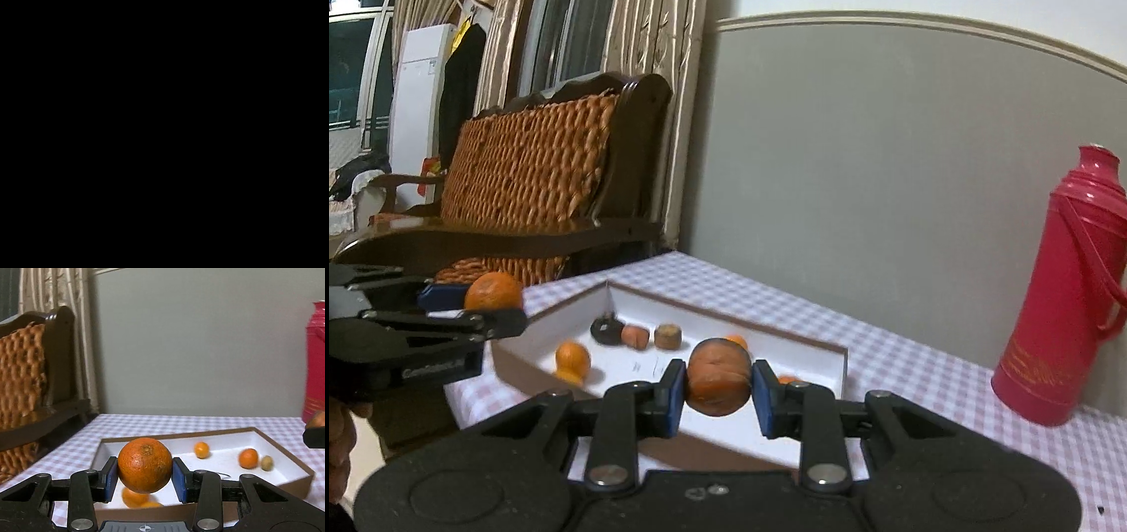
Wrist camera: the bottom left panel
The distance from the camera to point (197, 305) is 65.3 cm.
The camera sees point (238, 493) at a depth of 9.0 cm.
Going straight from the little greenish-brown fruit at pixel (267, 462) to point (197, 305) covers 52.7 cm.
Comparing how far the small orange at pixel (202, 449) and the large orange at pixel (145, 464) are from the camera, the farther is the small orange.
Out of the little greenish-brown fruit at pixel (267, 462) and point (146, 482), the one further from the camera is the little greenish-brown fruit at pixel (267, 462).
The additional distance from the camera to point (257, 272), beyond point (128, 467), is 45.2 cm.
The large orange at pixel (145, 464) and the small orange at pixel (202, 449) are 30.0 cm apart.
